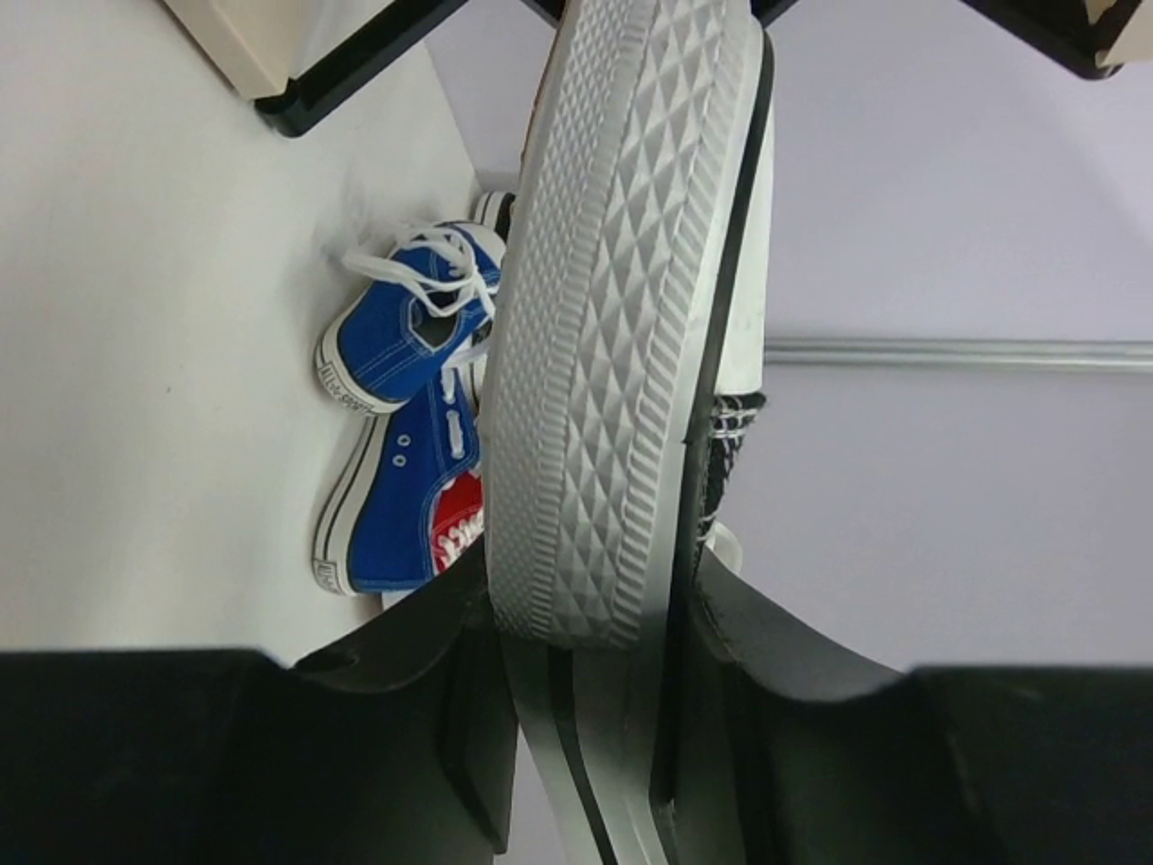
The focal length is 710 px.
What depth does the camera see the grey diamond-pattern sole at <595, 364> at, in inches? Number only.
3.2
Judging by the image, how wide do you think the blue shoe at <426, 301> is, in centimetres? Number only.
9.1
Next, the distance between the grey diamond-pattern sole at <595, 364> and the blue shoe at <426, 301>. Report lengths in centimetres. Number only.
39.4
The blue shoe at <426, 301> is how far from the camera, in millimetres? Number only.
453
